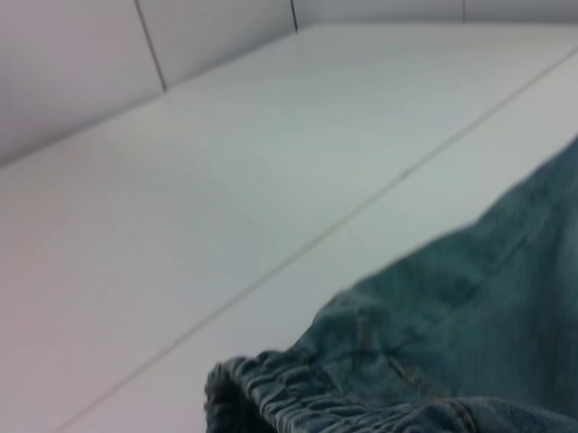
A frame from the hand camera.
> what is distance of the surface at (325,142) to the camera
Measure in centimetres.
The surface at (325,142) sits about 68.1 cm away.
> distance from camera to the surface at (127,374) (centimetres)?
Approximately 39.9 cm.
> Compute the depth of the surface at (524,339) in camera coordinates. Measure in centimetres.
It's 34.6 cm away.
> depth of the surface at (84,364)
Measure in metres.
0.418 m, roughly.
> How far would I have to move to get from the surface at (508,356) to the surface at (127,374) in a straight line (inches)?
About 10.1 in apart.
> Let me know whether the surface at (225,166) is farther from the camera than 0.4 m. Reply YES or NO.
YES
